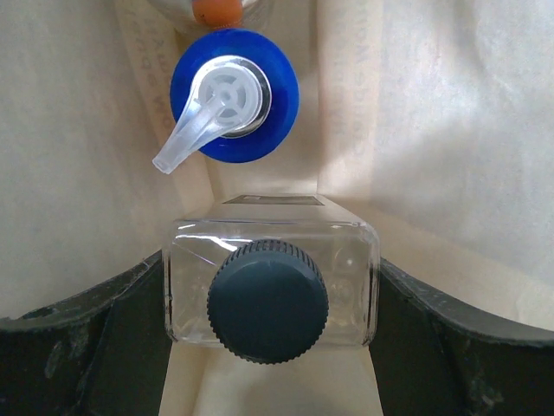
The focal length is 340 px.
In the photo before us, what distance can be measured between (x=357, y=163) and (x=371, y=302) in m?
0.135

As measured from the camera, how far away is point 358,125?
0.738 feet

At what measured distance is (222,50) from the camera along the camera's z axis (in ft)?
0.427

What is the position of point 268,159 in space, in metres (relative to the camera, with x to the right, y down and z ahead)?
(-0.006, -0.040, 0.267)

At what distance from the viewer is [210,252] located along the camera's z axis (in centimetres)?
10.2

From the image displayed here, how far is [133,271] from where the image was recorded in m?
0.107

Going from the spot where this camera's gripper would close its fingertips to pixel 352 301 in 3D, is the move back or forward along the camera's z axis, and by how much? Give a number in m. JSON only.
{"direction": "back", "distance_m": 0.043}

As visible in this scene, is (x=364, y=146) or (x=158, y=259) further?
(x=364, y=146)

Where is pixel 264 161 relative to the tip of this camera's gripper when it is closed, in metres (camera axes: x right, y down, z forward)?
(-0.011, -0.057, 0.118)

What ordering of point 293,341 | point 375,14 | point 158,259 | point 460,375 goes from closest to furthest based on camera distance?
point 460,375 < point 293,341 < point 158,259 < point 375,14

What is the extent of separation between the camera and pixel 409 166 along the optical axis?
0.204 metres

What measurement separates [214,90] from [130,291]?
0.063 metres

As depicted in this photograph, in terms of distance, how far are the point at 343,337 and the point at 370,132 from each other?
0.497ft

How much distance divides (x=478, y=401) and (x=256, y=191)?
0.223m

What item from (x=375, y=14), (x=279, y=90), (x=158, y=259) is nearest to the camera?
(x=158, y=259)

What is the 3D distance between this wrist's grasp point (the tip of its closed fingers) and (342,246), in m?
0.049

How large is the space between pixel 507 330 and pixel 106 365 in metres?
0.085

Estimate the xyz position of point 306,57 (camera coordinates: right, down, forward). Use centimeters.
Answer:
(2.1, -10.7, 23.7)

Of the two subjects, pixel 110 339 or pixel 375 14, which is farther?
pixel 375 14

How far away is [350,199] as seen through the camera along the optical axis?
231 millimetres

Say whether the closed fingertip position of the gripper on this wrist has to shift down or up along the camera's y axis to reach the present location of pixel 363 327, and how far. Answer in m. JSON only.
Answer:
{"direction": "down", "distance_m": 0.019}

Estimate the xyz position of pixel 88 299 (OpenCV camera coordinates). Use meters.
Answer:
(-0.048, 0.023, 0.086)

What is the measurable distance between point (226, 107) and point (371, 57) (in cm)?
13.9

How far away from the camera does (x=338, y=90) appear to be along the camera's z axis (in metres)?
0.229

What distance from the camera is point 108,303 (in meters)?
0.082

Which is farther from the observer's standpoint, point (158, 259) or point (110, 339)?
point (158, 259)

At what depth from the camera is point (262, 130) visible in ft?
0.467
